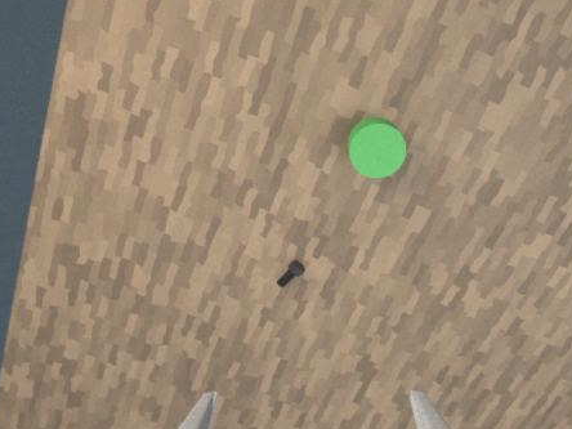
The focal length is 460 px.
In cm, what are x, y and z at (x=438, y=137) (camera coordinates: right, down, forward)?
(14.7, -7.4, 43.3)

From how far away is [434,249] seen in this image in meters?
0.482

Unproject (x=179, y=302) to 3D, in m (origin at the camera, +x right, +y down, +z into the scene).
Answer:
(-0.118, 0.098, 0.534)

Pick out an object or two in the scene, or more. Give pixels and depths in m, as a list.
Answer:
- bolt (291, 273): 0.494 m
- cylinder (376, 147): 0.414 m

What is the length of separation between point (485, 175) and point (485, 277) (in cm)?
11.8

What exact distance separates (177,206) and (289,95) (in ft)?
0.537

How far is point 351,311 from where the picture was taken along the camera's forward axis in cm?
52.2

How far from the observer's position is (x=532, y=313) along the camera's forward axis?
0.505 m

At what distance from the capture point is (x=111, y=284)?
0.531 metres

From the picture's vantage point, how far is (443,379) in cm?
55.1

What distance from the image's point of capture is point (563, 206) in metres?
0.451

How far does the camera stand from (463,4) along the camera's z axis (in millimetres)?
385

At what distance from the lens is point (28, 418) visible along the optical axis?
2.044 feet
